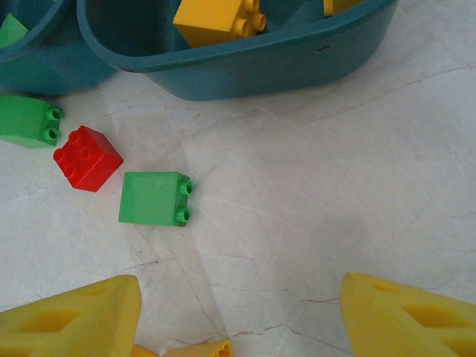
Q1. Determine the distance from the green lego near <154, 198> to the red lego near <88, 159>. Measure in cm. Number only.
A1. 5.3

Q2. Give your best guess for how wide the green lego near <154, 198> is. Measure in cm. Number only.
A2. 4.0

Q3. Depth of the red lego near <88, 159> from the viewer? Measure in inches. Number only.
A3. 7.3

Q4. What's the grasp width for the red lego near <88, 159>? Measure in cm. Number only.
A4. 3.5

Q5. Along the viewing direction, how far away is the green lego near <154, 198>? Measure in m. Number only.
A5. 0.172

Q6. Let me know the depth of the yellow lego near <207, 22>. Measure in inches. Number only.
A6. 6.3

